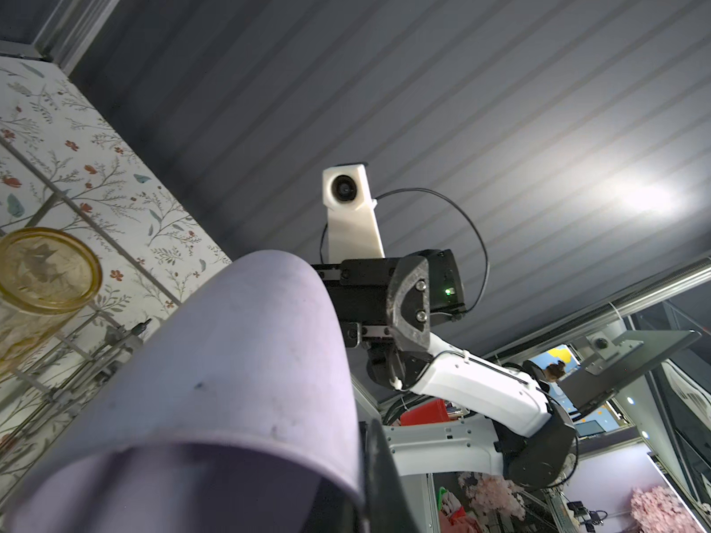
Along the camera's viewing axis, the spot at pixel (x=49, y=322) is 0.208 meters out.
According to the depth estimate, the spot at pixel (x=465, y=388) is 0.353 meters from the camera.
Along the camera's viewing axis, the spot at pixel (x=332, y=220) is 0.244 meters out.
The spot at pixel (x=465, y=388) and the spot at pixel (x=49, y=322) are 0.385 meters apart.
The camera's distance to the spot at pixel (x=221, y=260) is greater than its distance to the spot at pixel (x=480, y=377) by 0.263 meters.
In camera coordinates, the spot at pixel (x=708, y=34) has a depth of 0.455 meters.
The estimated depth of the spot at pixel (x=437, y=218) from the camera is 0.615 meters.
